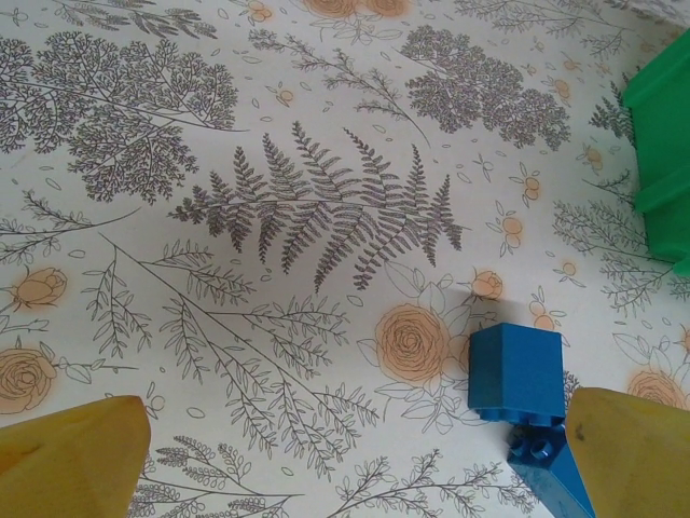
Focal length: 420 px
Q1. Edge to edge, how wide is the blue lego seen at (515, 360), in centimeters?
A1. Approximately 4.2 cm.

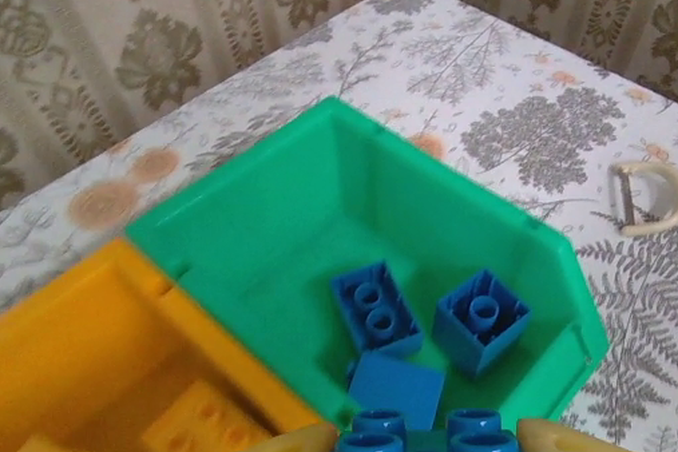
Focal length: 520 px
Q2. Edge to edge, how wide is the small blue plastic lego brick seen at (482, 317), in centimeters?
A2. Approximately 4.4 cm.

